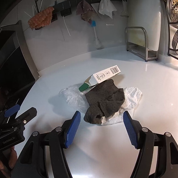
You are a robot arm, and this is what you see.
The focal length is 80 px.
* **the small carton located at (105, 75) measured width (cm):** 2.6
